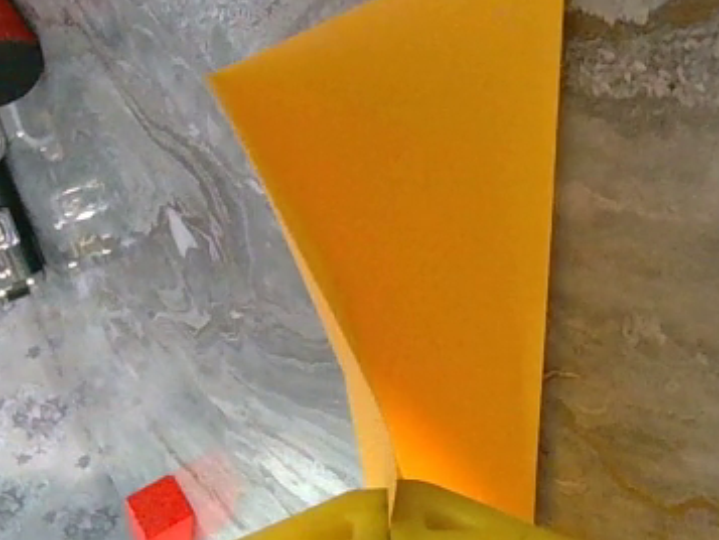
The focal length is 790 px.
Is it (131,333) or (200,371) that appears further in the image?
(131,333)

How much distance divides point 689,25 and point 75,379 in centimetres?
66.7

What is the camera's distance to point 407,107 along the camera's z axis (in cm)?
10.9

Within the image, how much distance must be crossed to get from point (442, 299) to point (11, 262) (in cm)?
48.4

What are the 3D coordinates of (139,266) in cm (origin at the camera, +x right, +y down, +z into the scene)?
(-9.4, -0.2, 33.9)

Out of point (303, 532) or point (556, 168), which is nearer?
point (303, 532)

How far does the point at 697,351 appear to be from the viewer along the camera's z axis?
0.104 m

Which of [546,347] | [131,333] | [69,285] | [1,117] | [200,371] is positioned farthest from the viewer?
[69,285]

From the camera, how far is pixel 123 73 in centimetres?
25.5

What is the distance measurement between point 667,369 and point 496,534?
0.151 feet

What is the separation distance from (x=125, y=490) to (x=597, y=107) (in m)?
0.669

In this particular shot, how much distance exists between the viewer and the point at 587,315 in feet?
0.393

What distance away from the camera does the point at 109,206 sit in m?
0.341

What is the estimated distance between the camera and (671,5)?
0.284 feet

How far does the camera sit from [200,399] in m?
0.344

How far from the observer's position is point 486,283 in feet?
0.393

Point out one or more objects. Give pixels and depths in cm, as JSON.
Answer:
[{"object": "small red block", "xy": [160, 518], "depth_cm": 45.7}]

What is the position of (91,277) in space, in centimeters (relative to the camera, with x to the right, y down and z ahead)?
(-14.8, 0.3, 43.9)
